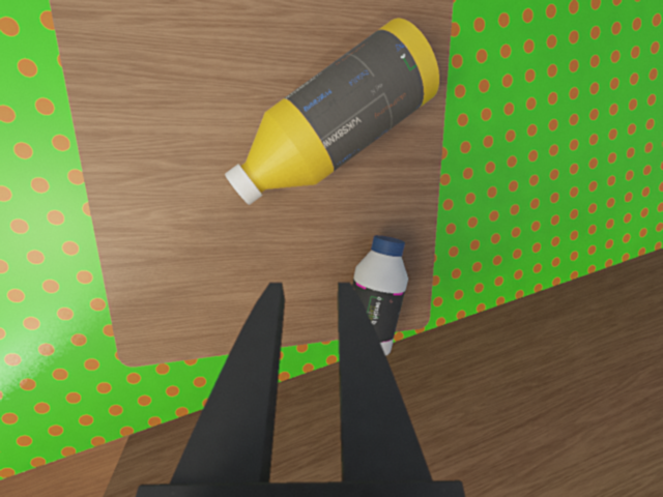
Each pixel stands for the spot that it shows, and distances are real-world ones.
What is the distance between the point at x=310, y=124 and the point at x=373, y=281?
5.7 in.
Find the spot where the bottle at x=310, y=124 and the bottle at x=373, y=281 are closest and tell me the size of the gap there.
2.9 in.
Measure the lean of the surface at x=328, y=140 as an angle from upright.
75 degrees.
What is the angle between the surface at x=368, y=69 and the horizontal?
25 degrees.
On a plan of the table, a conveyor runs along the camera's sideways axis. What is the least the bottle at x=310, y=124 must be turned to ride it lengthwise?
35 degrees.
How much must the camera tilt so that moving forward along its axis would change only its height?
20 degrees.
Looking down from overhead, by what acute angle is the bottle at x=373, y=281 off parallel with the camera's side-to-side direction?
79 degrees.
